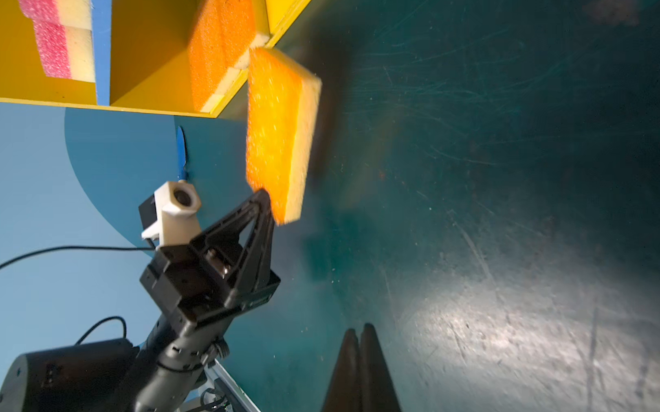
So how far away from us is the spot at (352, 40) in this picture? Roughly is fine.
About 0.20 meters.
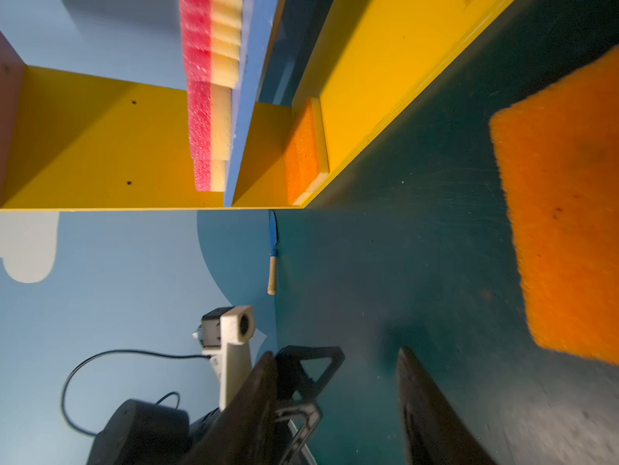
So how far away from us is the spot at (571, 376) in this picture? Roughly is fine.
About 0.13 meters.
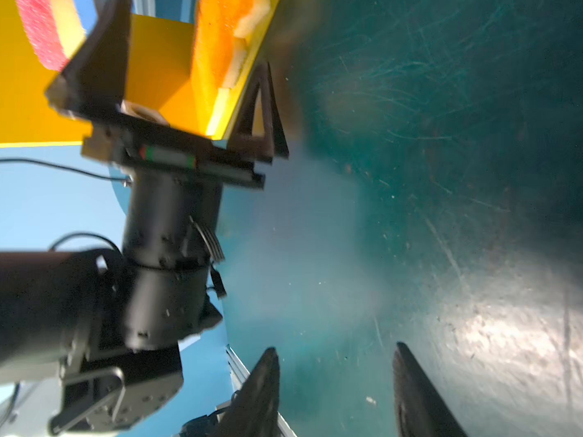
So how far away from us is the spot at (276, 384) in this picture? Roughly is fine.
About 0.10 meters.
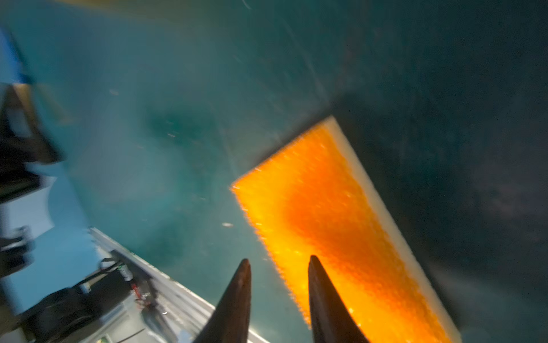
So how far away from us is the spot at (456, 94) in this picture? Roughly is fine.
About 0.07 meters.
